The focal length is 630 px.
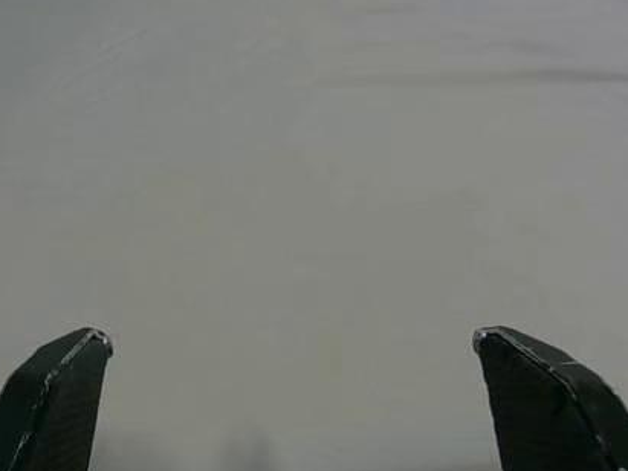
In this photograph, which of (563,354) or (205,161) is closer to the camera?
(563,354)

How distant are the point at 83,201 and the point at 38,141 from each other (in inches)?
2.64

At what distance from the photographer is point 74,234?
391 mm

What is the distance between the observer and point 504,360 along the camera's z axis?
10.5 cm

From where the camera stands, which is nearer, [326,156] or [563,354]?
[563,354]

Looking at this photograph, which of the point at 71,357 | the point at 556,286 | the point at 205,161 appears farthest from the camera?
the point at 205,161

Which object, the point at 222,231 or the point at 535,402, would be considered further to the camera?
the point at 222,231

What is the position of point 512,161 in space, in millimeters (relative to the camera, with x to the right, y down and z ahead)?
(118, -44, 392)

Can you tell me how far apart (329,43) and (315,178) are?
0.116 metres

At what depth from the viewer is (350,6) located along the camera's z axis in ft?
1.549

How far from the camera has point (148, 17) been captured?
1.587 ft

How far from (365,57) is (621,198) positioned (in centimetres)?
18.5

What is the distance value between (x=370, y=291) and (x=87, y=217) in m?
0.189

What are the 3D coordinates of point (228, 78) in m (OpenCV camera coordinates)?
(-0.061, -0.110, 0.444)

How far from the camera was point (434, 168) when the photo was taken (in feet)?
1.288

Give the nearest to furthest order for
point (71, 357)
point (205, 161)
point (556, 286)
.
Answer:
point (71, 357) → point (556, 286) → point (205, 161)

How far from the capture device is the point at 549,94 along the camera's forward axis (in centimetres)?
41.8

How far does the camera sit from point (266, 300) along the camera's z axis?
356 millimetres

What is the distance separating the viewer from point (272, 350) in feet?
1.122

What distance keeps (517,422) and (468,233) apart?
278mm

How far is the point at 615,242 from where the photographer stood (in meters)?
0.362

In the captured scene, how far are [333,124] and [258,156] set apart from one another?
53mm

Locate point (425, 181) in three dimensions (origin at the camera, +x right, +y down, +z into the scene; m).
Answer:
(0.066, -0.032, 0.388)
